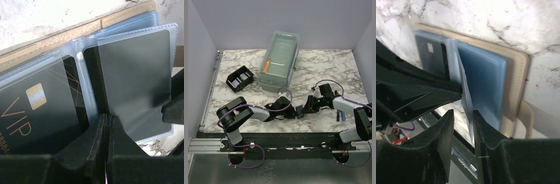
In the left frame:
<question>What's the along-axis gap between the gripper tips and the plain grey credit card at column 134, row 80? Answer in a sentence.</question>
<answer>Along where the gripper points, the separation between its tips and the plain grey credit card at column 134, row 80 is 0.7 inches.</answer>
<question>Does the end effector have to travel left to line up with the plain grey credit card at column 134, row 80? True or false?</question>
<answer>False</answer>
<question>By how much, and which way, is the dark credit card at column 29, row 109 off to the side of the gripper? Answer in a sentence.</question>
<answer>Measured left/right from the fingertips, the dark credit card at column 29, row 109 sits 1.3 inches left.</answer>
